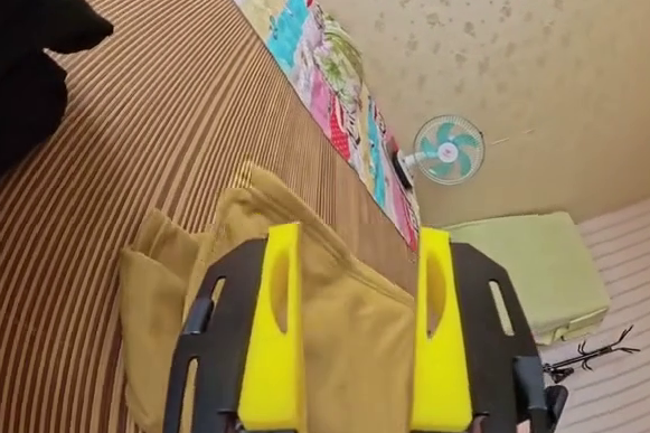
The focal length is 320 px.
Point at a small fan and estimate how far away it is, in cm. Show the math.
Location: (450, 151)
Opposite edges: (412, 151), (484, 148)
Apparent size = sqrt((484 - 412)^2 + (151 - 148)^2) = 72 px
Actual size: about 41.0 cm
Depth = focal length * actual size / apparent size = 320 * 41.0 / 72 = 182.2 cm
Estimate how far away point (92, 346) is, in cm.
20.1
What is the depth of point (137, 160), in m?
0.301
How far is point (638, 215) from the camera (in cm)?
252.9
